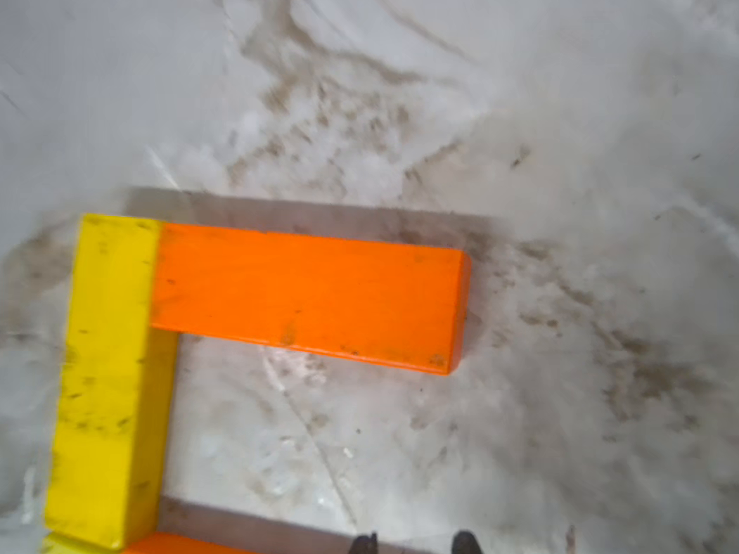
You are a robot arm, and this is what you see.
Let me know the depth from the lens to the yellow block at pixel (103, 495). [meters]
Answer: 0.136 m
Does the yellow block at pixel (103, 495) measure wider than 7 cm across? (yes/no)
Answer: No
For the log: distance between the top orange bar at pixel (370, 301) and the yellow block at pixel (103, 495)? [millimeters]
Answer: 96 mm
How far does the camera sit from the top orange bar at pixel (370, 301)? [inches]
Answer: 4.7 in
